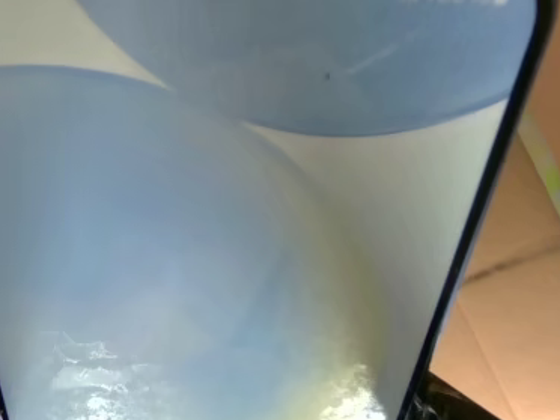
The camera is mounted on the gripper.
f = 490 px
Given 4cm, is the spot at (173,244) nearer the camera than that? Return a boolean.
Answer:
false
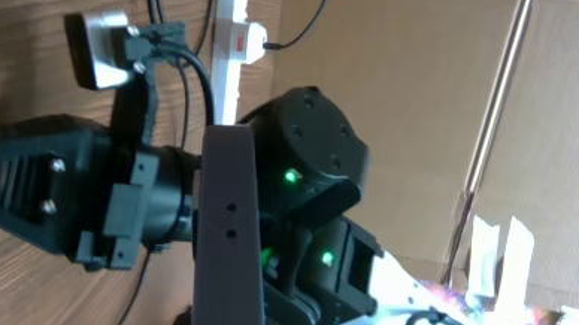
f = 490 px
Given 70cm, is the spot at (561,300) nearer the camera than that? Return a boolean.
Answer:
false
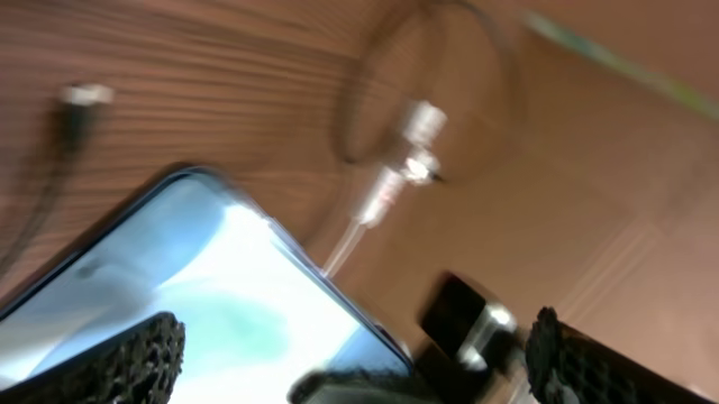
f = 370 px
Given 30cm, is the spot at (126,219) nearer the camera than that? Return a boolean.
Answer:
true
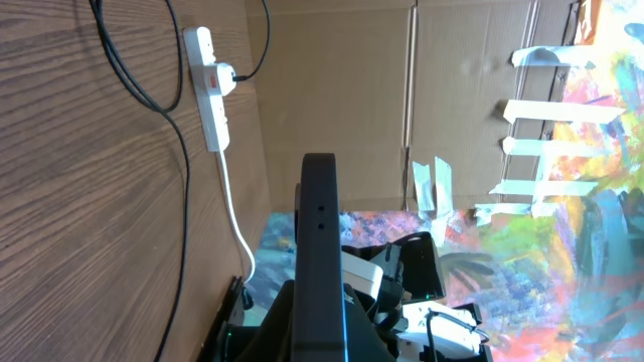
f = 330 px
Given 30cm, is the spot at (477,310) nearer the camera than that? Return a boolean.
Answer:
false
